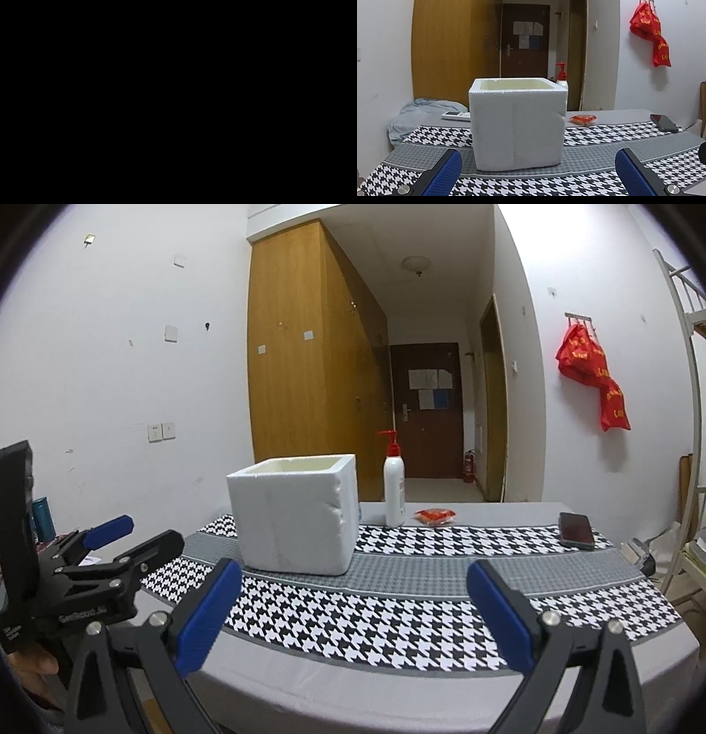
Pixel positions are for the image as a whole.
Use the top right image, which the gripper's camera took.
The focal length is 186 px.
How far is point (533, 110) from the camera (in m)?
0.32
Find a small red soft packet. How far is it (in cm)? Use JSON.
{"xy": [583, 118], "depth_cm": 58.6}
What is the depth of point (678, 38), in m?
1.47
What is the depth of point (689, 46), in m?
1.50
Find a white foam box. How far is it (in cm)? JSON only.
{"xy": [517, 124], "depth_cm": 32.2}
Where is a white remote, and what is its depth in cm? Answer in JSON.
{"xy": [457, 116], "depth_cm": 58.5}
